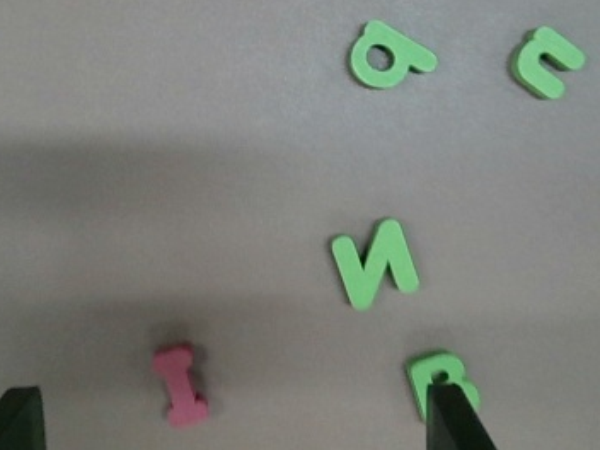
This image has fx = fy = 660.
Estimate depth: the spot at (258,261). Give it in cm. Leave out the unit.
27.5
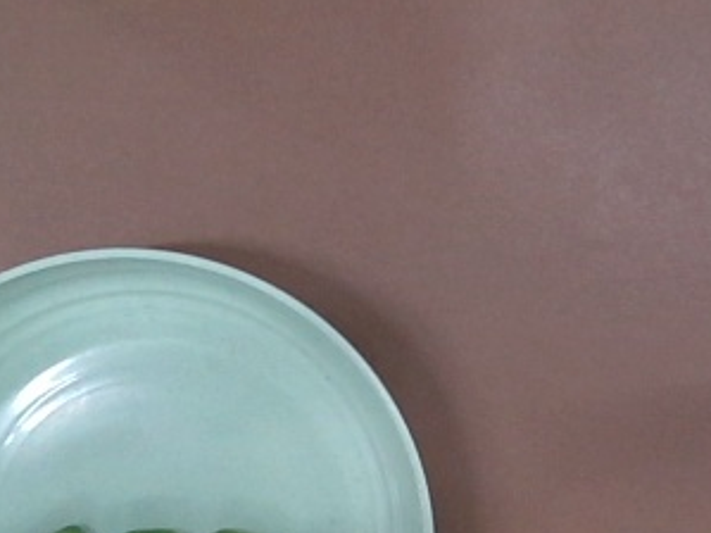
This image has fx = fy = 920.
Estimate depth: the spot at (8,270). Give it in cm. Leave out the unit.
33.7
